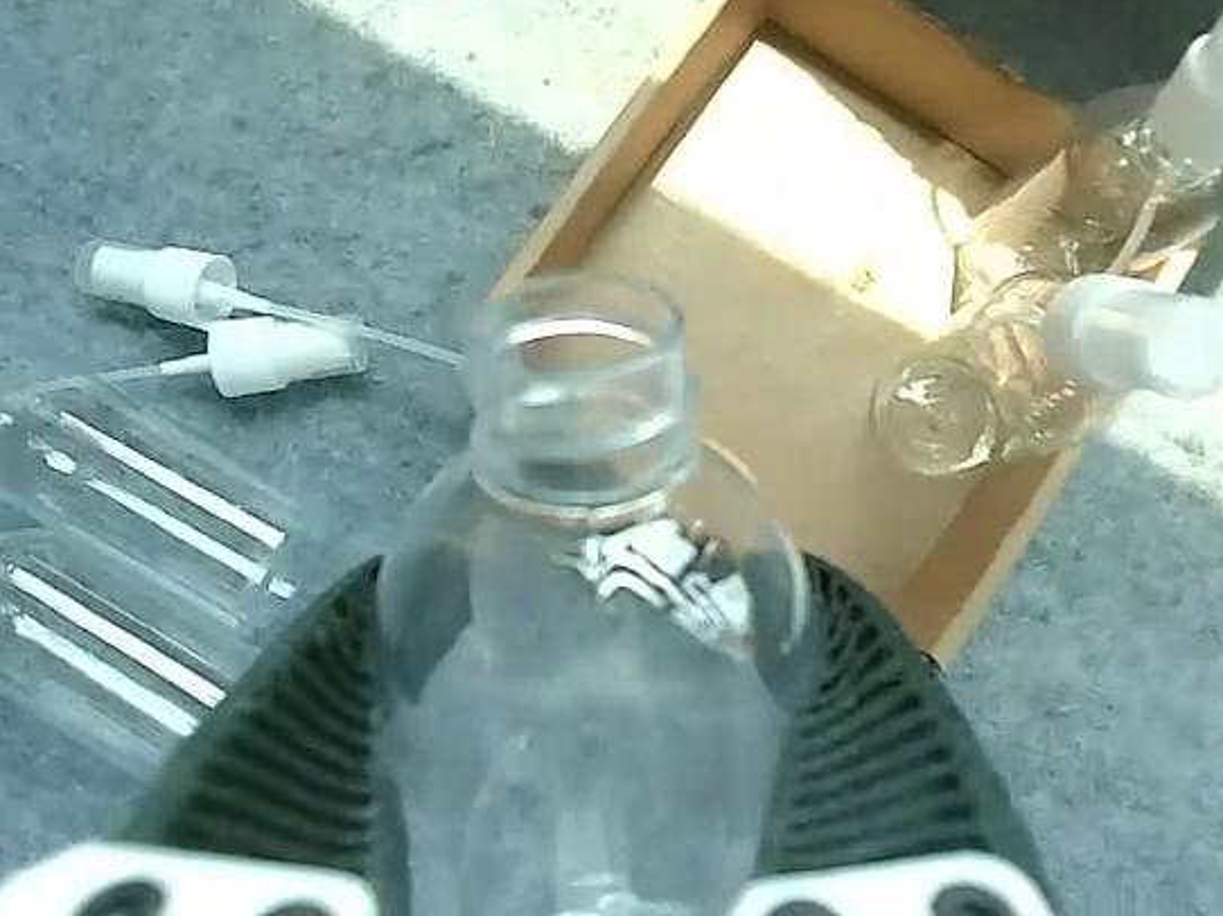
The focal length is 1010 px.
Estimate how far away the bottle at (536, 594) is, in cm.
10.6
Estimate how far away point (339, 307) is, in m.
0.313
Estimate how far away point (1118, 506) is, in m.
0.311
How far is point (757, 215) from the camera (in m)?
0.323
